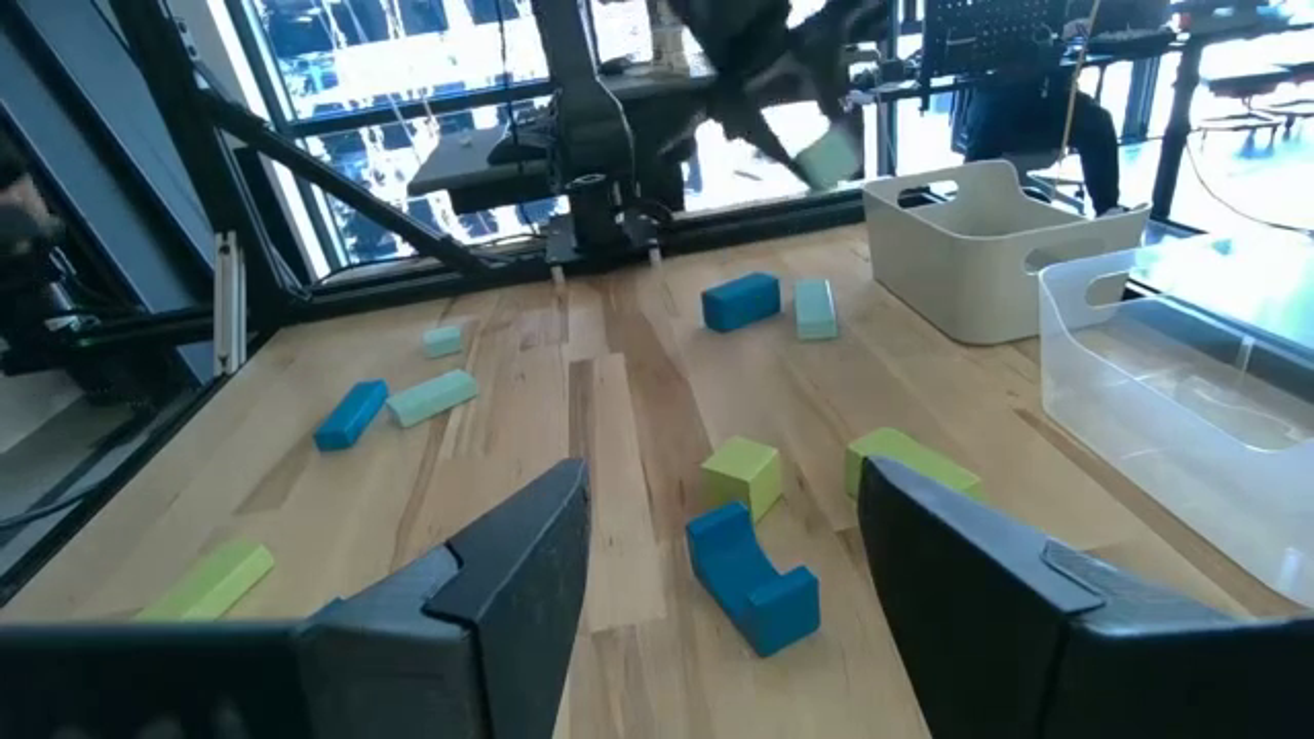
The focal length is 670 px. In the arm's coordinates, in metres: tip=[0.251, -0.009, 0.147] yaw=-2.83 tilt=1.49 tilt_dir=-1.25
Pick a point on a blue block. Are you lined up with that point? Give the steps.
Blue block: pixel (750, 581)
Spot straight below the gripper: below the image
Error right in the image ~ 0.006 m
Error up in the image ~ 0.132 m
Image right, in the arm's axes = (cos(yaw), sin(yaw)) = (cos(-2.83), sin(-2.83)) = (-0.952, -0.307)
Image up, in the arm's axes = (-sin(yaw), cos(yaw)) = (0.307, -0.952)
Move = error right * image right + error up * image up = 0.006 * (-0.952, -0.307) + 0.132 * (0.307, -0.952) = (0.035, -0.128) m
Target = tip + move = (0.251, -0.009) + (0.035, -0.128) = (0.286, -0.137) m
Length of the move = sqrt(0.035**2 + (-0.128)**2) = 0.133 m
Lined up (within 0.02 m)? 0.133 >= 0.02, so no
